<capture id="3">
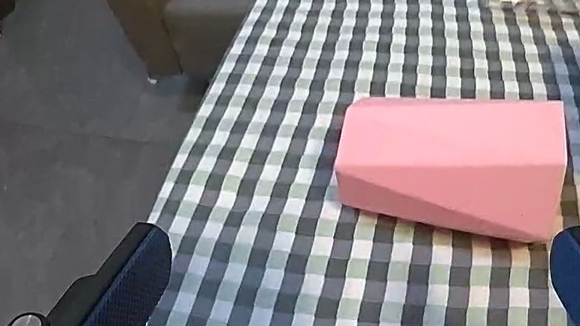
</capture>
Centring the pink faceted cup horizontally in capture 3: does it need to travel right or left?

Left.

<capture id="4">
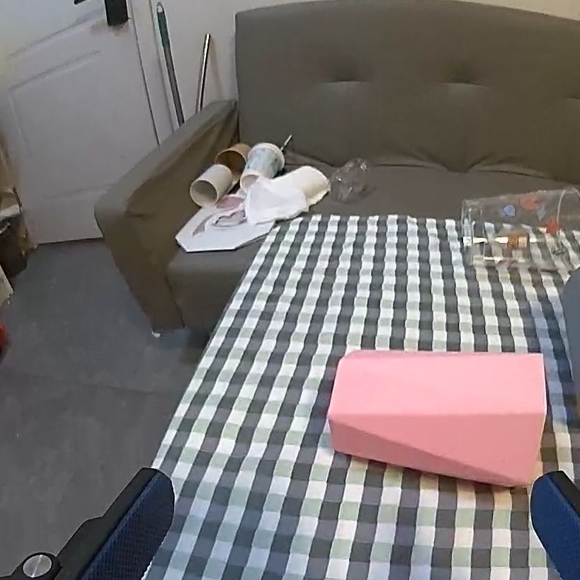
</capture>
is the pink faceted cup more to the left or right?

Right.

